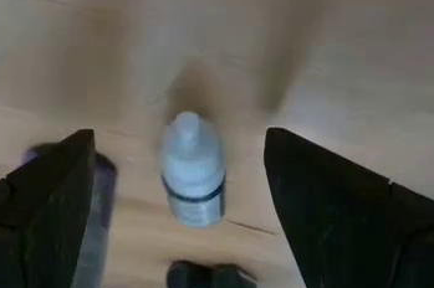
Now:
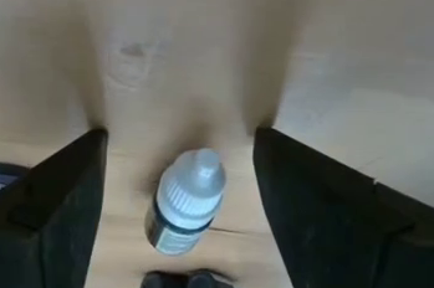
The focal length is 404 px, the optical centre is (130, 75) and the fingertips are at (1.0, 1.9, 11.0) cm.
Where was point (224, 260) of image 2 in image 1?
[248, 256]
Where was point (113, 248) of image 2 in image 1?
[142, 235]
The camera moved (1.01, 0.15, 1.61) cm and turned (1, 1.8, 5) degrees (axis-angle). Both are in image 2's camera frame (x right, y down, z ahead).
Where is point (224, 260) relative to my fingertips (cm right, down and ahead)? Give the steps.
In image 1: (248, 256)
Lens distortion: too large to triangulate
Depth: about 18.1 cm
Right of the camera = (x - centre x) * depth / focal length = (224 - 130) * 18.1 / 404 = 4.2 cm
Down from the camera = (y - centre y) * depth / focal length = (260 - 75) * 18.1 / 404 = 8.3 cm
Offset = (right, down, depth) - fingertips = (4.2, 8.3, 18.1) - (1.0, 1.9, 11.0) = (3.2, 6.4, 7.1) cm
Between the fingers? no
